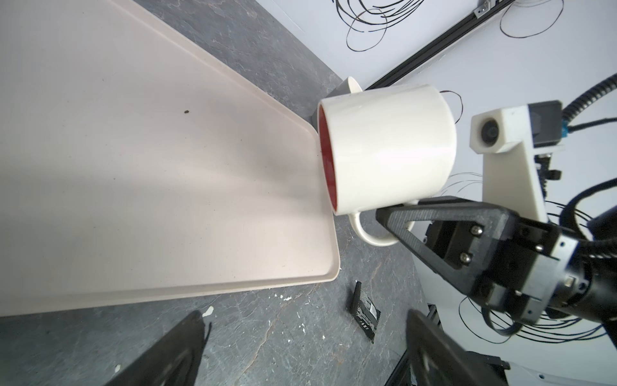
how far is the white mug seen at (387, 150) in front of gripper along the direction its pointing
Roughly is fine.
About 3 in along the axis.
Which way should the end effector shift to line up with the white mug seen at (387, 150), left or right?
Pretty sure it's right.
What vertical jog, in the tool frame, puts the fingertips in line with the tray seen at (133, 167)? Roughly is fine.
Shift 1 in up.
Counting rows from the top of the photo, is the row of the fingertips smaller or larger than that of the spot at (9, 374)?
The row number is smaller for the fingertips.
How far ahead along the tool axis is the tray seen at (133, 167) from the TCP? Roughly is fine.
About 5 in along the axis.
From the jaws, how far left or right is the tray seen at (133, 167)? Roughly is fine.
That's 6 in left.
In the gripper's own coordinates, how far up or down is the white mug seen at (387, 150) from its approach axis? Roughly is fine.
You'd move 2 in up.
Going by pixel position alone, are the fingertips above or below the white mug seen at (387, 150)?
The fingertips appear below the white mug seen at (387, 150) in the picture.
